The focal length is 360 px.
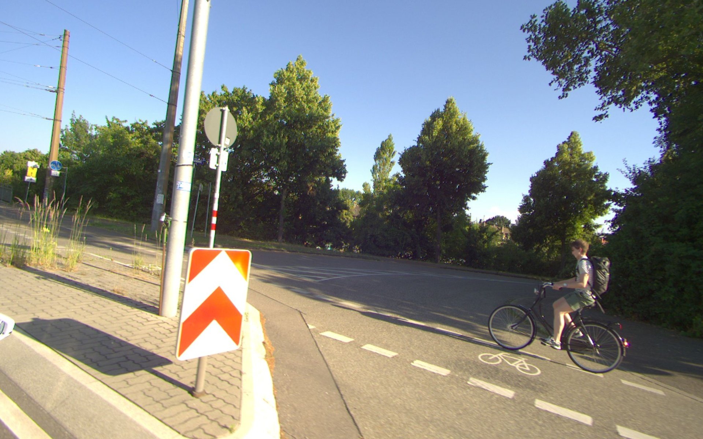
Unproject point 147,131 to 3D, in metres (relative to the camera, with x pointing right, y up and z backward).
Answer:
(-15.91, 7.31, -27.92)

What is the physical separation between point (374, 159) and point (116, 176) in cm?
2456

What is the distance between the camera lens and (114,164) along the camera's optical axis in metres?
21.5

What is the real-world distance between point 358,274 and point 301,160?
11186mm

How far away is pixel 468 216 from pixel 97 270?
97.8ft

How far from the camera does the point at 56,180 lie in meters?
24.3

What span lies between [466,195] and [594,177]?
10.4 m

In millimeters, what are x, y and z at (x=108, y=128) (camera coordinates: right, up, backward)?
(-17451, 6964, -25835)

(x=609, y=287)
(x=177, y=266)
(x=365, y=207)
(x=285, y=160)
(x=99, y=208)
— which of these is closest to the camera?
(x=177, y=266)

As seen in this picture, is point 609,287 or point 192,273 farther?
point 192,273

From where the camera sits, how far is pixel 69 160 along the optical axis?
1012 inches

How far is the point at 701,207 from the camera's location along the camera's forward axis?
30.5ft

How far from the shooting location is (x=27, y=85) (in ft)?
76.7

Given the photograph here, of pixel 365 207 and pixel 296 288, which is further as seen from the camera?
pixel 365 207

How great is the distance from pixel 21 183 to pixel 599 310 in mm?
32177

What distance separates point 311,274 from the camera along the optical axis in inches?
475

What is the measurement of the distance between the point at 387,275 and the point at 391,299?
582cm

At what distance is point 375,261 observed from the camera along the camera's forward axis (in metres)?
22.6

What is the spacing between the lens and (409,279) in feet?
48.8

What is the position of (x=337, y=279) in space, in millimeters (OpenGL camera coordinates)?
(-497, -1579, -11737)

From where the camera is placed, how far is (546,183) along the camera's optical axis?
30.6 m

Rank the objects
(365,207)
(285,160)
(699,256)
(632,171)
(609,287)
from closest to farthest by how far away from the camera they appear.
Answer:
(609,287), (699,256), (632,171), (285,160), (365,207)
